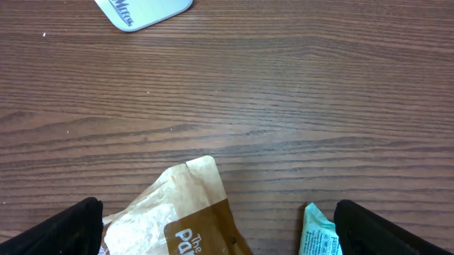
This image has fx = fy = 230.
In this image, is the teal packet @ (319, 237) less than 5.7 centimeters from the tips of the fingers? Answer yes or no.
no

How far from the tips of my gripper is the brown packet @ (184, 212)? Answer in centimeters.
11.2

